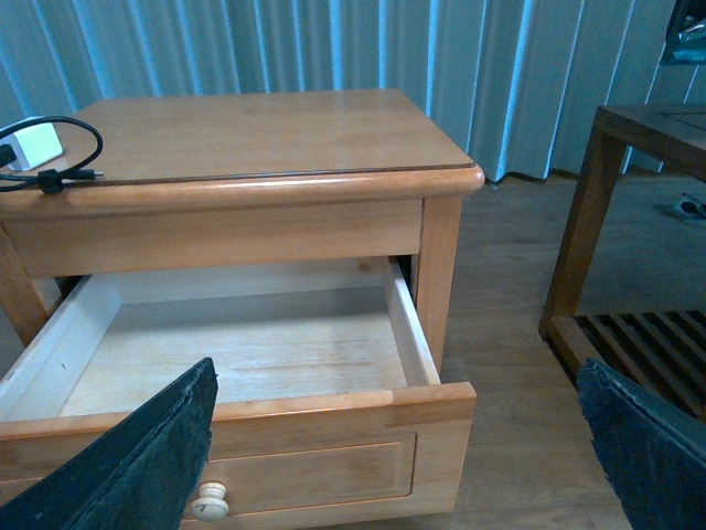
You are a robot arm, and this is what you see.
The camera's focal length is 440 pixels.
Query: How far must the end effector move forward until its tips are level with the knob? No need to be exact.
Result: 4 inches
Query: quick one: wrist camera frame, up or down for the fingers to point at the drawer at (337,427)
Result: down
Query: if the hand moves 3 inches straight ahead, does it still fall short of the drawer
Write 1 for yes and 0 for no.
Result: 1
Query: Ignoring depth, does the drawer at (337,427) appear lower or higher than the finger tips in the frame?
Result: lower
